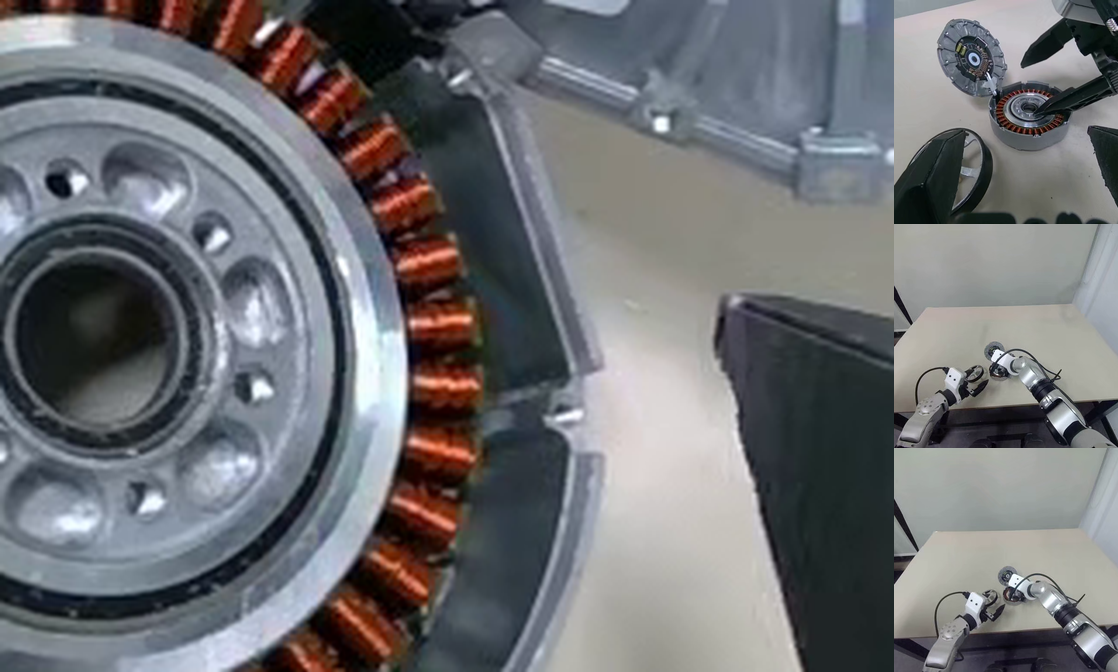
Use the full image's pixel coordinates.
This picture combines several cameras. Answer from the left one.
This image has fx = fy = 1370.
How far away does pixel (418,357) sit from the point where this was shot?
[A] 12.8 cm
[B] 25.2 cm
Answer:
A
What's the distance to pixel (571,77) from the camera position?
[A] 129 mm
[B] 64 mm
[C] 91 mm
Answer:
A
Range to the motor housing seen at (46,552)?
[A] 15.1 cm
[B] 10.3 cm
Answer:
B
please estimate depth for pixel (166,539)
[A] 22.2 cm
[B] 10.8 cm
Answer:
B
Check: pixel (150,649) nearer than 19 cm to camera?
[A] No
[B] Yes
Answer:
B
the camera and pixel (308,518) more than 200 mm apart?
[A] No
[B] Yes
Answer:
A
